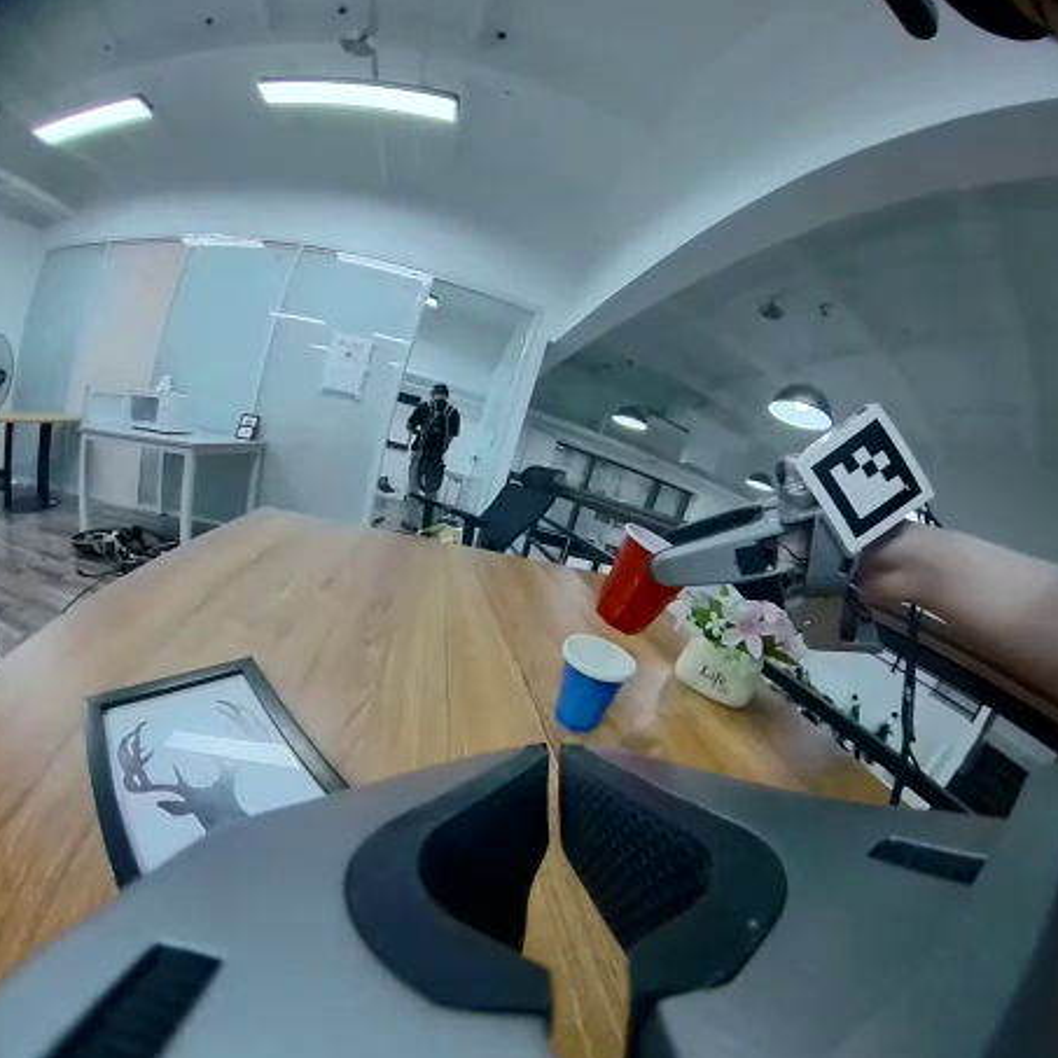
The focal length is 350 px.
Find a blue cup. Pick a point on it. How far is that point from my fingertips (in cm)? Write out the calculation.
Where the fingertips would meet: pixel (569, 740), depth ≈ 11.0 cm
Blue cup: pixel (594, 683), depth ≈ 32.2 cm
Forward = object depth - fingertip depth = 32.2 - 11.0 = 21.2 cm
Right of the fingertips ≈ 3.8 cm
Down from the fingertips ≈ 4.5 cm
Distance = √(forward² + right² + down²) = √(21.2² + 3.8² + 4.5²) = 22.0 cm
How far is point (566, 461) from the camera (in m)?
5.570
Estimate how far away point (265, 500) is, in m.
2.434
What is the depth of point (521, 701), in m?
0.365
